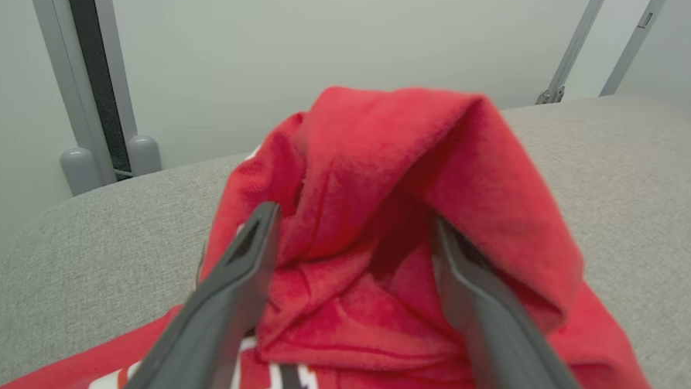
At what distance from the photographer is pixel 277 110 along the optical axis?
635 mm

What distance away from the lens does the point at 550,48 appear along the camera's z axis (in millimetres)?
924

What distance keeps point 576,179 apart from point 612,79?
804 mm

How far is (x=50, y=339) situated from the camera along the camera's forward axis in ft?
0.637

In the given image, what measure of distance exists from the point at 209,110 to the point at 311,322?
0.538 meters

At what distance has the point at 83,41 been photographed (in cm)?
44.2

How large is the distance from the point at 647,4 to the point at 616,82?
18.6cm

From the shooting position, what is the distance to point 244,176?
0.369 ft

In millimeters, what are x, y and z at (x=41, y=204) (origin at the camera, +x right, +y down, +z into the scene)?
(-414, 14, 515)

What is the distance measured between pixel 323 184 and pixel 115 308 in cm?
17.6

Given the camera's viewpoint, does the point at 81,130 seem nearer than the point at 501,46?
Yes

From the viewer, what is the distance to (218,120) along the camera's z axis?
23.28 inches

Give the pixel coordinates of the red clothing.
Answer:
(400, 168)

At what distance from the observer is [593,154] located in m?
0.396

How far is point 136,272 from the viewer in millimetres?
226

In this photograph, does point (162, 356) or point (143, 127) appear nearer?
point (162, 356)

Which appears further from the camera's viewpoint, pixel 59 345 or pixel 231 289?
pixel 59 345

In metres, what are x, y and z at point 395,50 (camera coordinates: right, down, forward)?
(0.089, -0.261, 0.682)
